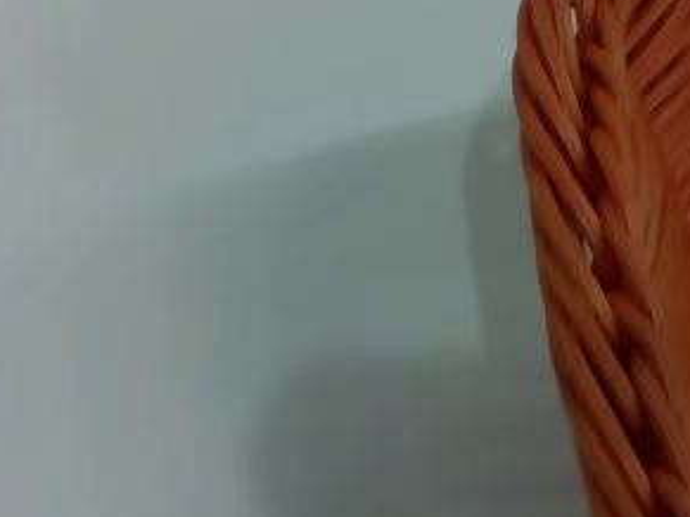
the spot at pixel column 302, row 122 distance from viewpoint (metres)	0.323
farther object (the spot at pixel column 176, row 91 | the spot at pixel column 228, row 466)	spot at pixel column 176, row 91
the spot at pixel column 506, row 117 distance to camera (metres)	0.315
